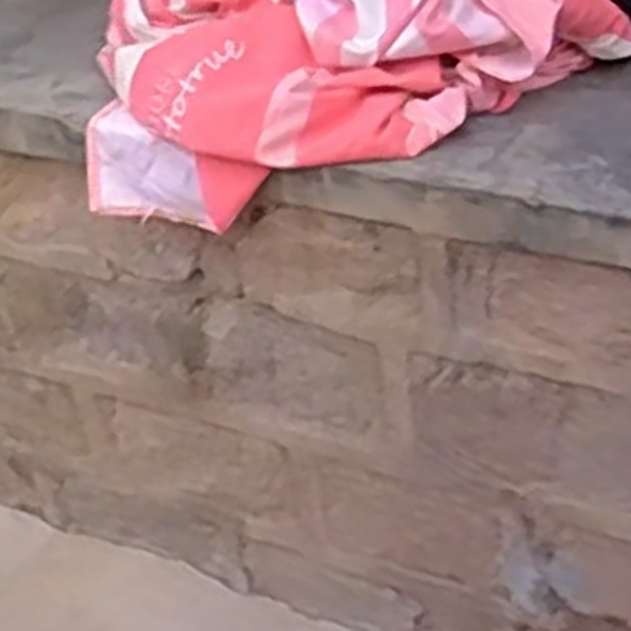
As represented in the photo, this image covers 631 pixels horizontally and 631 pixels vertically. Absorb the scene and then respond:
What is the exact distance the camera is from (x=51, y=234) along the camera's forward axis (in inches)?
57.74

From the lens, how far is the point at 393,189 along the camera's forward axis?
1147 mm

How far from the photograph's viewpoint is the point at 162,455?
1.652 meters

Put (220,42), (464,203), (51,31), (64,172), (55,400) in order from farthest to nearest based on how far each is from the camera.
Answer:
(55,400) → (51,31) → (64,172) → (220,42) → (464,203)

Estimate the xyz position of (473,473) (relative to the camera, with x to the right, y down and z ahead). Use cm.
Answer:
(19.3, 19.1, 136.6)

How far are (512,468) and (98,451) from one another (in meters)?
0.679

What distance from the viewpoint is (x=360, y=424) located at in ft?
4.642

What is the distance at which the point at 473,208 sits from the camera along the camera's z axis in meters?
1.114

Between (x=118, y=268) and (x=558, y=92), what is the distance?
0.599 m

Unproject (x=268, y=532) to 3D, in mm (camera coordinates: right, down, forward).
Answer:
(-65, 310, 1650)

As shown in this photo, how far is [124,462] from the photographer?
1.705 meters

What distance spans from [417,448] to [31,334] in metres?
0.589

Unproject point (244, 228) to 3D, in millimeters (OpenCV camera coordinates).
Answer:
(-82, -101, 1291)

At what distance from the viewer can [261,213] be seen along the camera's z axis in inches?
49.64

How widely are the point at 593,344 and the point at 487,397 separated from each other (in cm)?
16.4

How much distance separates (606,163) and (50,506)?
114.3cm

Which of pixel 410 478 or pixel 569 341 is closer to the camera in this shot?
pixel 569 341

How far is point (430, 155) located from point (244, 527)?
746mm

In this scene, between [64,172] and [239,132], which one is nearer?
[239,132]

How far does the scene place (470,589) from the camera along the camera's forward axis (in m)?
1.491

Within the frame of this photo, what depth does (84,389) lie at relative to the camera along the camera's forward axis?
165.1 cm

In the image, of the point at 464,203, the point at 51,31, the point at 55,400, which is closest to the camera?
the point at 464,203

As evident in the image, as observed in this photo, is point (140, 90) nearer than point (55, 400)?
Yes
